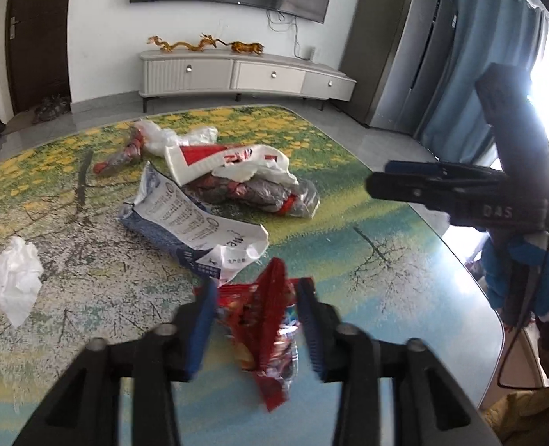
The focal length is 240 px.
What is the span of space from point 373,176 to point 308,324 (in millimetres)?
113

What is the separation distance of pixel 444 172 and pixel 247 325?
0.194 meters

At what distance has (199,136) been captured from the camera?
27.2cm

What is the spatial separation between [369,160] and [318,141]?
1.297 metres

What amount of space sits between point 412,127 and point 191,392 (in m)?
2.888

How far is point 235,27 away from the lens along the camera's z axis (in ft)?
4.459

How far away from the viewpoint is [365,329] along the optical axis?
169 millimetres

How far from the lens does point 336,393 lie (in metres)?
0.130

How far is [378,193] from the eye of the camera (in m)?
0.156

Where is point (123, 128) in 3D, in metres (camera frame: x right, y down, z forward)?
(-0.235, -0.151, 0.301)

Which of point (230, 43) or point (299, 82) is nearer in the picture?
point (230, 43)

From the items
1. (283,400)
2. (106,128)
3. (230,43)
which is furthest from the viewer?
(230,43)

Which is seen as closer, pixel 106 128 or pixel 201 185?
pixel 201 185

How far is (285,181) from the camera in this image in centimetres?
23.0

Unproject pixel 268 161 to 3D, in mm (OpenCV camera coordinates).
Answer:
(-5, -61, 234)

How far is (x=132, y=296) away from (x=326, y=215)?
19.9cm

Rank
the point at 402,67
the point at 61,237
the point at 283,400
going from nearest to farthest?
the point at 283,400, the point at 61,237, the point at 402,67

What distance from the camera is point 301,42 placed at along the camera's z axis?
5.500ft

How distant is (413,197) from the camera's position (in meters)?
0.140

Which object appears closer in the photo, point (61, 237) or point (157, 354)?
point (157, 354)

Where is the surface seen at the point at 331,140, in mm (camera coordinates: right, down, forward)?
(101, -142, 393)

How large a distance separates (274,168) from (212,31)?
1791 millimetres

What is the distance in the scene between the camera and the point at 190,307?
89mm
